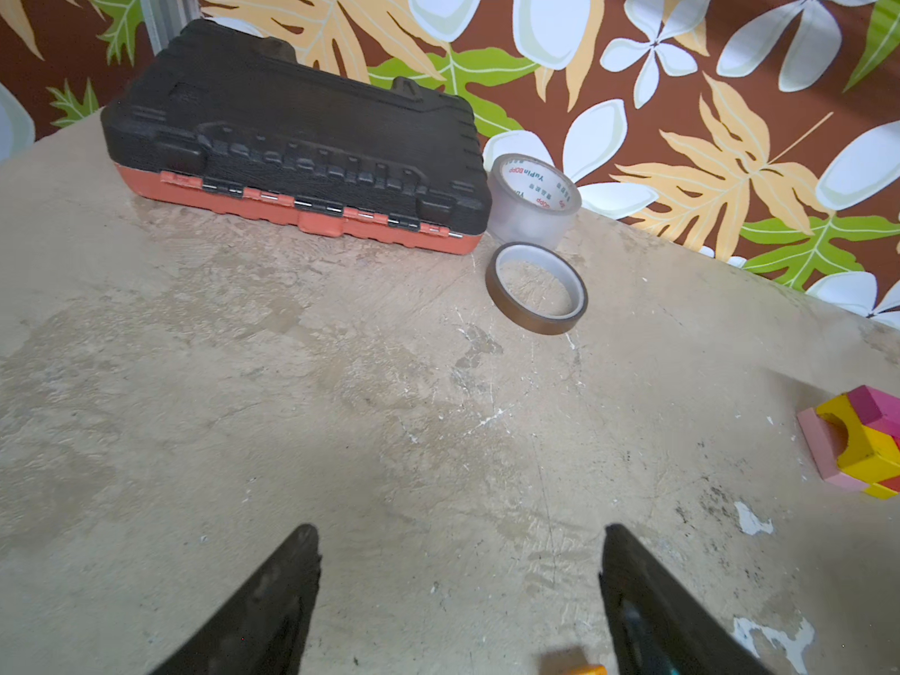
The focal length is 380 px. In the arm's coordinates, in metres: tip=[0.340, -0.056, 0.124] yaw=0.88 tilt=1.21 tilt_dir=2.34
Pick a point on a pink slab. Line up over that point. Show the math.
Pink slab: at (821, 434)
Where the gripper would land: (387, 618)
Error right in the image ≈ 0.353 m
Error up in the image ≈ 0.127 m
Image right, in the arm's axes = (cos(yaw), sin(yaw)) = (cos(0.88), sin(0.88)) = (0.637, 0.771)
Image up, in the arm's axes = (-sin(yaw), cos(yaw)) = (-0.771, 0.637)
Move = error right * image right + error up * image up = 0.353 * (0.637, 0.771) + 0.127 * (-0.771, 0.637) = (0.127, 0.353) m
Goal = tip + move = (0.340, -0.056) + (0.127, 0.353) = (0.467, 0.297) m
Distance to move = sqrt(0.127^2 + 0.353^2) = 0.375 m
Lined up before moving (within 0.02 m)? 0.375 >= 0.02, so no
